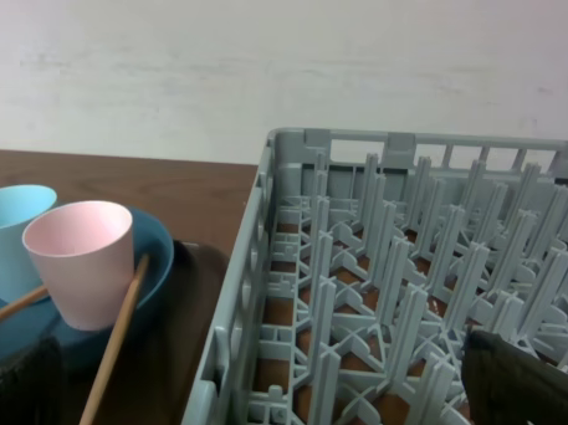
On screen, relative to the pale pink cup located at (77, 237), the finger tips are lower.
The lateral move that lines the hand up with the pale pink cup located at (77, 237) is 0.146 meters left.
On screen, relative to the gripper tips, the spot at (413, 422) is lower.
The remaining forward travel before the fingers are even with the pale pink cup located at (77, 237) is 0.219 meters.
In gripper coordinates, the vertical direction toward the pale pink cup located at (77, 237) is down.
